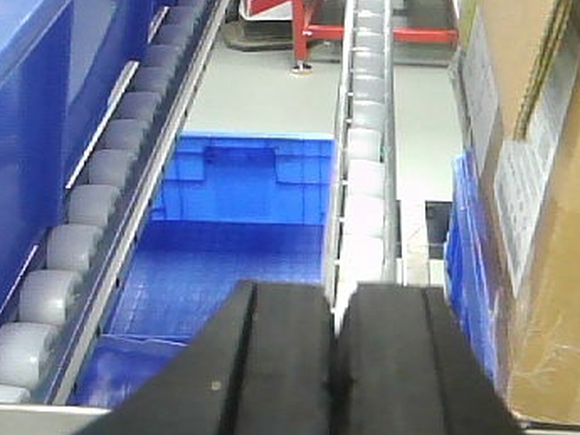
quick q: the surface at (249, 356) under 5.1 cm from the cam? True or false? False
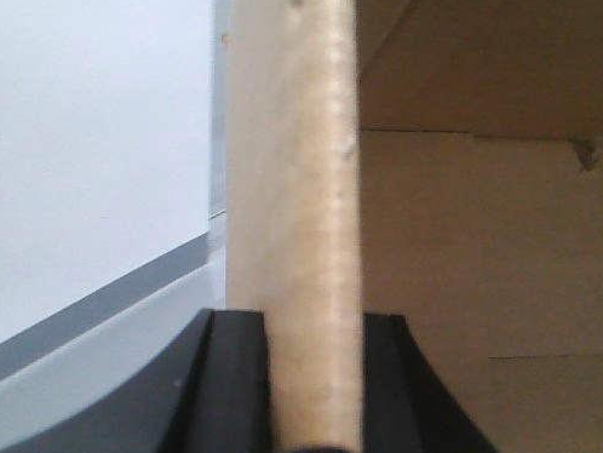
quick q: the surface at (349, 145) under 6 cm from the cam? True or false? False
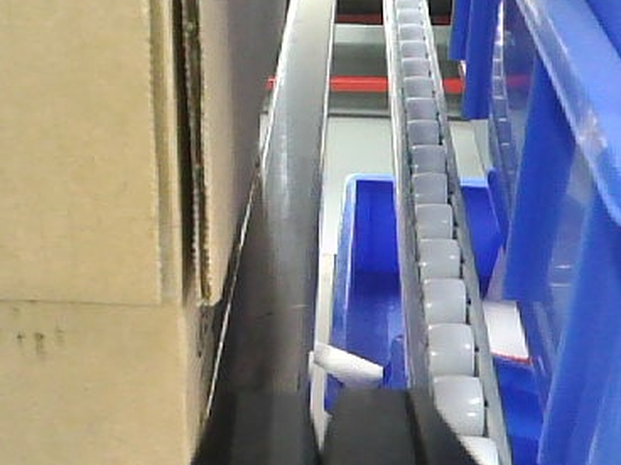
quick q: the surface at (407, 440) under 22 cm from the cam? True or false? True
